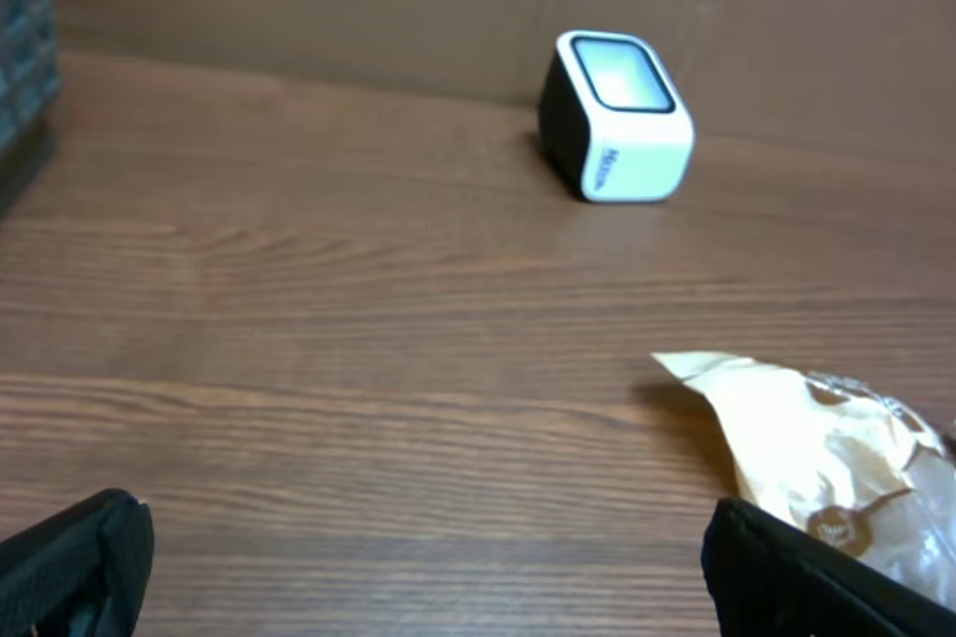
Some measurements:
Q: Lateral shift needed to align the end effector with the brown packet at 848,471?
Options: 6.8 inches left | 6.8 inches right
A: 6.8 inches right
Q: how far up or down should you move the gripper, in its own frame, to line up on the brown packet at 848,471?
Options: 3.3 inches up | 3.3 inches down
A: 3.3 inches down
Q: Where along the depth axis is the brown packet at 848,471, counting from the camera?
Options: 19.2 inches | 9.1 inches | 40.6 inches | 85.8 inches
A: 9.1 inches
